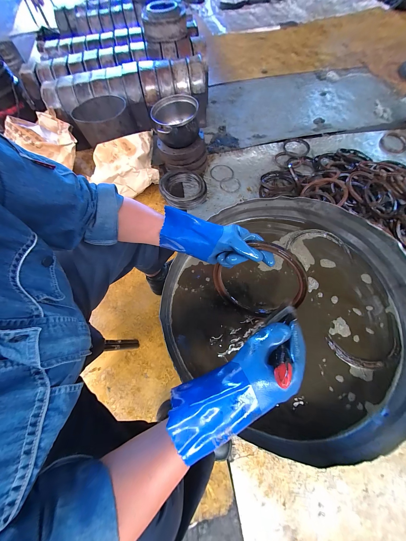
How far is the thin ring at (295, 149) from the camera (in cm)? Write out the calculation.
Edge pixels: (282, 147), (310, 147)
Actual size ≈ 15.7 cm
Size in pixels = 310 - 282 = 28 px
Focal length ≈ 180 px
Depth = focal length · actual size / size in pixels = 180 · 15.7 / 28 = 100.9 cm
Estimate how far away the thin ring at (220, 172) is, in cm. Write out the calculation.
Edge pixels: (209, 173), (234, 173)
Actual size ≈ 13.4 cm
Size in pixels = 234 - 209 = 25 px
Depth = focal length · actual size / size in pixels = 180 · 13.4 / 25 = 96.5 cm
